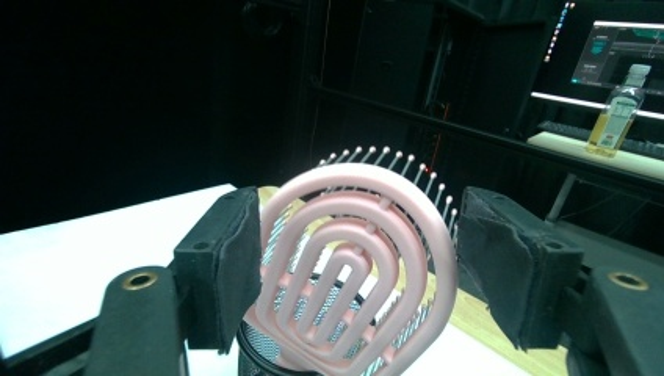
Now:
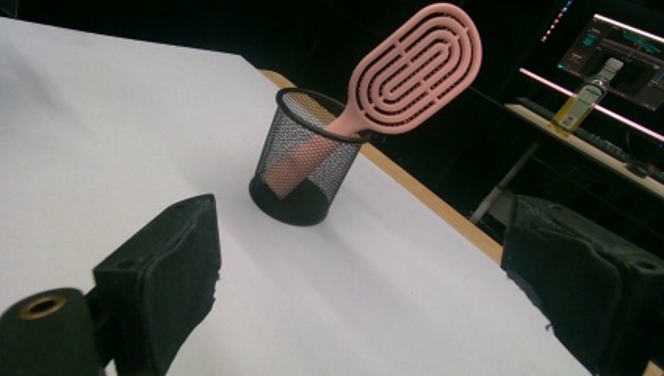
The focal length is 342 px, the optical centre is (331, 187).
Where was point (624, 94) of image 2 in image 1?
[659, 92]
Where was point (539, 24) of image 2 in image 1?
[537, 47]
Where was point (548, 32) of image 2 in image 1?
[550, 51]
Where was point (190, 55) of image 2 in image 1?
[171, 208]
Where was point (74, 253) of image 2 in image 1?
out of view
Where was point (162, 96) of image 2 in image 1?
hidden
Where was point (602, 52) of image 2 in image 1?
[617, 56]
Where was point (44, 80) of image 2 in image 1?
out of view
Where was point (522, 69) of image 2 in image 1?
[534, 93]
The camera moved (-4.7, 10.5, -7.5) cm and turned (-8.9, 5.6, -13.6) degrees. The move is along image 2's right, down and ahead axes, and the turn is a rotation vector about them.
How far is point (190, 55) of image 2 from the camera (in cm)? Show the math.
In image 1: (171, 208)
Lens distortion: small
Without the rotation = (171, 208) rotated by (8.9, -5.6, 13.6) degrees = (132, 110)
Parallax in x = 132 − 190 = -58 px
Pixels from centre = 132 − 331 = -199 px
Depth = (focal length × move right − pixels from centre × move ahead) / parallax = (342 × (-4.7) − (-199) × (-7.5)) / (-58) = (-1607.4 − 1492.5) / (-58) = -3099.9 / (-58) = 53.4 cm
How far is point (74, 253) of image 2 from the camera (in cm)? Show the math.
In image 1: out of view, so can't triangulate
Estimated depth ≈ 21.0 cm
